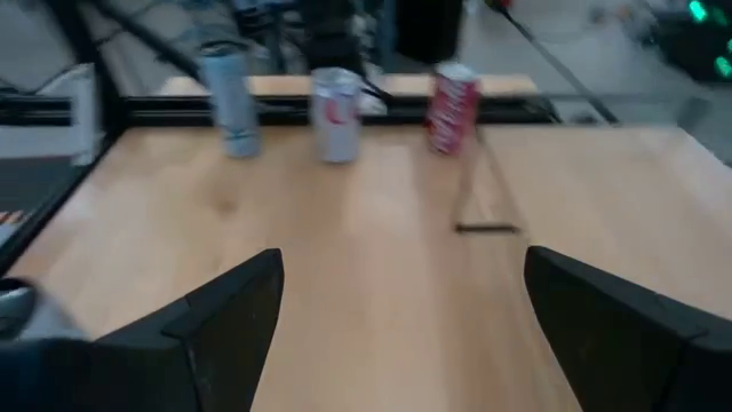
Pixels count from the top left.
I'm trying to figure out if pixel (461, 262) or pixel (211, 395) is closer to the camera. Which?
pixel (211, 395)
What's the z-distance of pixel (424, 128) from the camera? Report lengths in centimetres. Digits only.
62.5
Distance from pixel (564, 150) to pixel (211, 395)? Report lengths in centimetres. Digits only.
34.4
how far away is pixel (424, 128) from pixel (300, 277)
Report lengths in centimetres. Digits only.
34.8
